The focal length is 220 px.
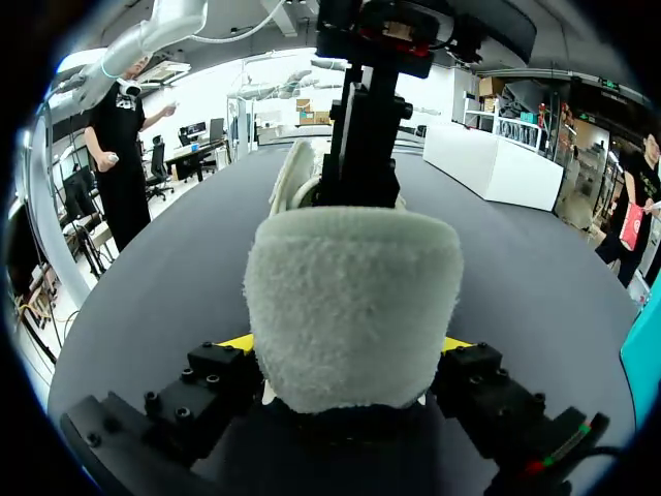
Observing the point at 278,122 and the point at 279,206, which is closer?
the point at 279,206

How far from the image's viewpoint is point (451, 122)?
287.4 centimetres

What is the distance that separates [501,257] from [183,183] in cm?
481.0

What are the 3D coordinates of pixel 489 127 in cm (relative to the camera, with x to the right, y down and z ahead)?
(296.6, -262.6, 319.5)

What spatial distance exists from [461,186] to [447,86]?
4781 millimetres

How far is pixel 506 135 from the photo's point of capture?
8.086 feet

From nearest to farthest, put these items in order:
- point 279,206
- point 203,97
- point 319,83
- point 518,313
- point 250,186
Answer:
point 279,206
point 518,313
point 250,186
point 319,83
point 203,97

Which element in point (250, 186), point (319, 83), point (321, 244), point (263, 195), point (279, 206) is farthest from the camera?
point (319, 83)

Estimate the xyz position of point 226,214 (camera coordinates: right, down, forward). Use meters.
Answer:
(-0.185, -0.062, 0.297)

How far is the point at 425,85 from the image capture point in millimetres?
3209

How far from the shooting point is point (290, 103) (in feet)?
10.75

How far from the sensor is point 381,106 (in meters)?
0.07

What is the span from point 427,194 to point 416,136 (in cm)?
175.3

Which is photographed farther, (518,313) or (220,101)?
(220,101)

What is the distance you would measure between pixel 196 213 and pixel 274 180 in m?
0.18

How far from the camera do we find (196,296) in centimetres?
16.2

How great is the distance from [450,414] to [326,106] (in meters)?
4.41

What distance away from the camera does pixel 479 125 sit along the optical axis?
3.48m

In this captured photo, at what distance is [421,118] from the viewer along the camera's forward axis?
3.29 m

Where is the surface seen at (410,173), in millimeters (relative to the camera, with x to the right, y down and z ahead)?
(165, -207, 509)

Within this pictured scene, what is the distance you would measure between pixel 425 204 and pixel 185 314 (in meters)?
0.36

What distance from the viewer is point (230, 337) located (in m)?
0.13

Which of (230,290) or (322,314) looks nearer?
(322,314)
